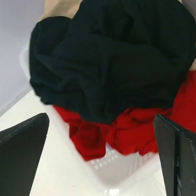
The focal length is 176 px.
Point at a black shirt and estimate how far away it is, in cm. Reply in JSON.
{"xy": [114, 61], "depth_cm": 21.9}
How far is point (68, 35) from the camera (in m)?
0.26
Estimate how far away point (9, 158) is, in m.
0.09
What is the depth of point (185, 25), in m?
0.22
